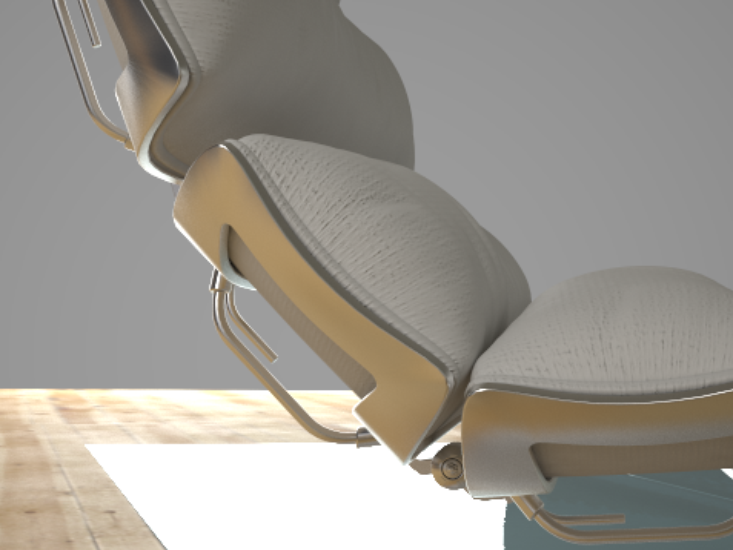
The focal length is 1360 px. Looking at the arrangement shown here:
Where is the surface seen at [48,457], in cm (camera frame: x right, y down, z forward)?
(-73, 42, 308)

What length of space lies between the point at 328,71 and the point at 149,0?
0.15 meters

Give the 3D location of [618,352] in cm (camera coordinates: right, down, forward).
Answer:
(9, 3, 47)

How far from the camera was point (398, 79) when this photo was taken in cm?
89

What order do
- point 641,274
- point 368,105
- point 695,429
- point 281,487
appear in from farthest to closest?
1. point 281,487
2. point 368,105
3. point 641,274
4. point 695,429

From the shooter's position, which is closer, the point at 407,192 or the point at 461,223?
the point at 407,192

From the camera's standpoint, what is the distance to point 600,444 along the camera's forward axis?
465 mm

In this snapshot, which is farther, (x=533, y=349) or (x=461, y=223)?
(x=461, y=223)

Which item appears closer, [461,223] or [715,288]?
[715,288]

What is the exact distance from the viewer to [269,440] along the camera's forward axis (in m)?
3.63

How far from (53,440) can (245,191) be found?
10.4 ft

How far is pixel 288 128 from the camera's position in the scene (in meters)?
0.62

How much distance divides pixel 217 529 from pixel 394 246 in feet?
5.43

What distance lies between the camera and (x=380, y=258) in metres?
0.48

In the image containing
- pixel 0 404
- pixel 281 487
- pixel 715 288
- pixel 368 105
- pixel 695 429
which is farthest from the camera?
pixel 0 404

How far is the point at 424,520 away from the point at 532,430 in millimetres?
1785

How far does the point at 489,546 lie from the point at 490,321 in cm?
148

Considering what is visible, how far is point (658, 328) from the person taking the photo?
0.47 metres

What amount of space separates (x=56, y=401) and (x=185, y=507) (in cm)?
290

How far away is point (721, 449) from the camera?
0.48 meters

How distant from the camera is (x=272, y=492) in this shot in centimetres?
253

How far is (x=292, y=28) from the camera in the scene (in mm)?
558

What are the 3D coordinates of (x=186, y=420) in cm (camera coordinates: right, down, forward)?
(-57, 46, 428)
